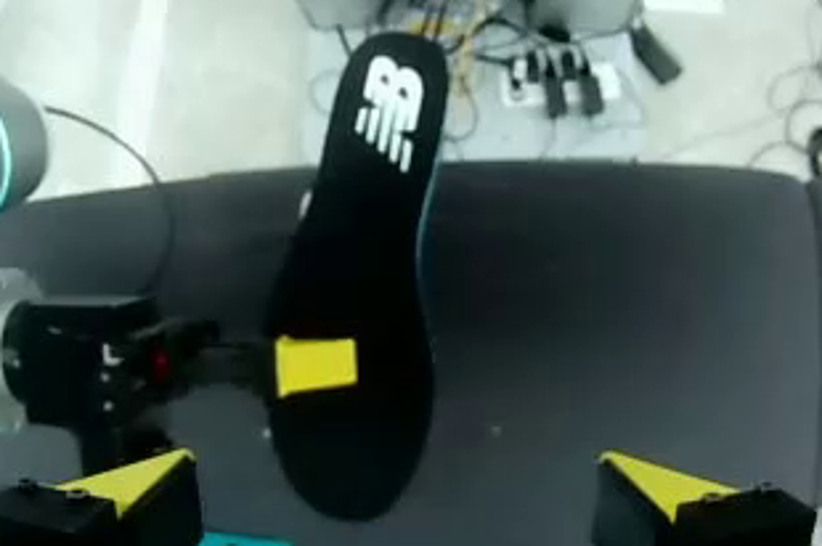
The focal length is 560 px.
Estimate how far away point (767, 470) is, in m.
0.474
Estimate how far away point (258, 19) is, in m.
1.472
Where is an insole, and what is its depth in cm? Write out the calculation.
Location: (351, 441)
Edge pixels: (282, 272), (417, 279)
Apparent size = √((417 - 282)² + (279 - 272)²) = 135 px
True size ≈ 6.8 cm
Distance from the camera = focal length × true size / apparent size = 560 × 6.8 / 135 = 28.2 cm
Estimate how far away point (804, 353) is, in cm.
48.5
